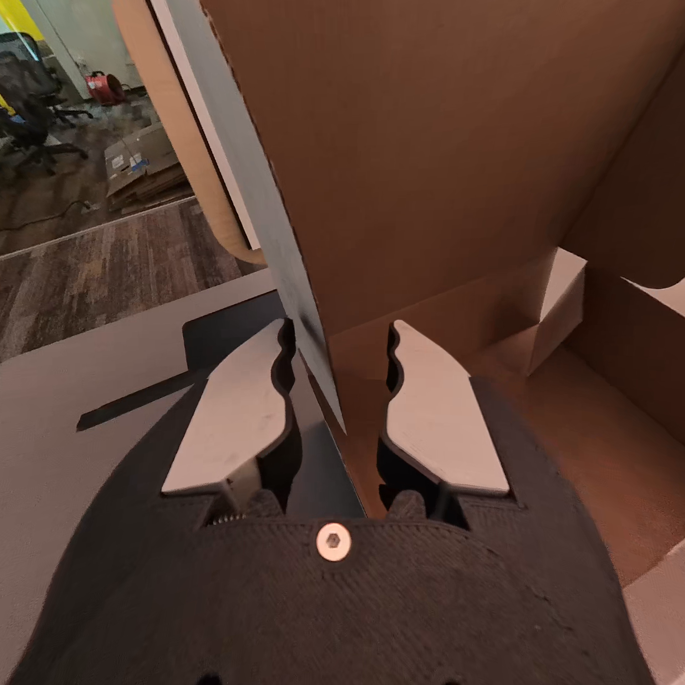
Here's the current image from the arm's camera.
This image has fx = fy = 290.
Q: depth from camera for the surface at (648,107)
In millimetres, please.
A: About 209 mm.
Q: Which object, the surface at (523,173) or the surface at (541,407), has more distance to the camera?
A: The surface at (541,407).
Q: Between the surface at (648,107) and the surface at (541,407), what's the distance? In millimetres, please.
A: About 263 mm.
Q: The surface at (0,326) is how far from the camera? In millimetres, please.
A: About 1611 mm.
